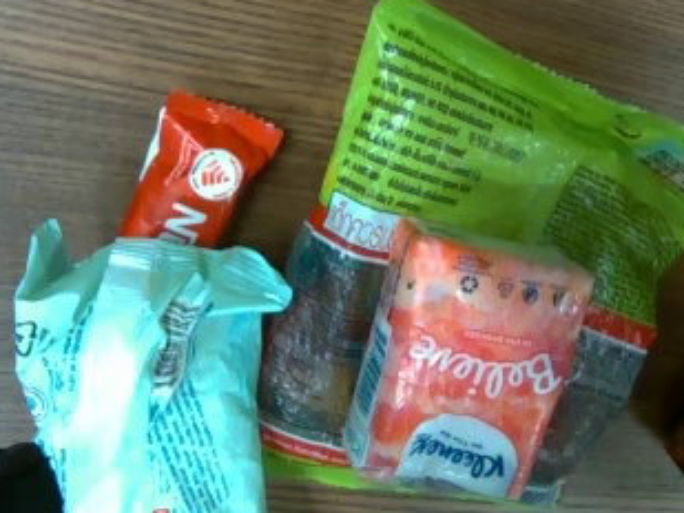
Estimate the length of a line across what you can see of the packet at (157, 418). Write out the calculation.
True size ≈ 5.9 cm
Edge pixels: (33, 416), (255, 421)
Apparent size = √((255 − 33)² + (421 − 416)²) = 222 px
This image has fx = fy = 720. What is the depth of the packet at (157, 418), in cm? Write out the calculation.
Distance from the camera = focal length × true size / apparent size = 720 × 5.9 / 222 = 19.1 cm
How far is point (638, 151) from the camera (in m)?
0.227
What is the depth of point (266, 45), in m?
0.213
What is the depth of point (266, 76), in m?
0.216
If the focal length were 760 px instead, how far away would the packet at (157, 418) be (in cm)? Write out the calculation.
Distance from the camera = focal length × true size / apparent size = 760 × 5.9 / 222 = 20.2 cm
